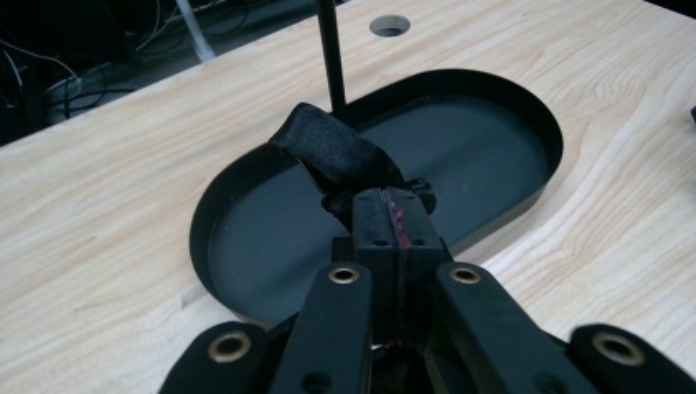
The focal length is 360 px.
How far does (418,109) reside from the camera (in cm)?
34.1

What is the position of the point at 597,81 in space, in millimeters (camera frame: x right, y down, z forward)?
(243, -112, 346)

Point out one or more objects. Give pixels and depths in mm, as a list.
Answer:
- small black fabric strap (332, 152): 124 mm
- black oval tray (526, 116): 312 mm

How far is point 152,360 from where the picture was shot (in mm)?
233

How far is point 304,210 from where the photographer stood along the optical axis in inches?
11.32

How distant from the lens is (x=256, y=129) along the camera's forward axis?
35.1 cm

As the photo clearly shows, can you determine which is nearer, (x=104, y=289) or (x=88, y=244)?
(x=104, y=289)

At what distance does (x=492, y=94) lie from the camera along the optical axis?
329 mm

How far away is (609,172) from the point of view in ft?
0.932

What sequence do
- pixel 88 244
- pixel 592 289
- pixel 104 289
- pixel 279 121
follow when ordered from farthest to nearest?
pixel 279 121, pixel 88 244, pixel 104 289, pixel 592 289

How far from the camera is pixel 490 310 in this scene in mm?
62

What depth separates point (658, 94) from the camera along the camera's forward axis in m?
0.329

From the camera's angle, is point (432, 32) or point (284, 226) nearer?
point (284, 226)

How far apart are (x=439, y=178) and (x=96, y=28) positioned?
4.972 feet

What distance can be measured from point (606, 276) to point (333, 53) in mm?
238

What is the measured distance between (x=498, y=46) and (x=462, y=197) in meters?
0.212

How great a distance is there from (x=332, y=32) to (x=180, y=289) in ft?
0.691

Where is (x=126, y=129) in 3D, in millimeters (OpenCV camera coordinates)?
(-230, -70, 369)
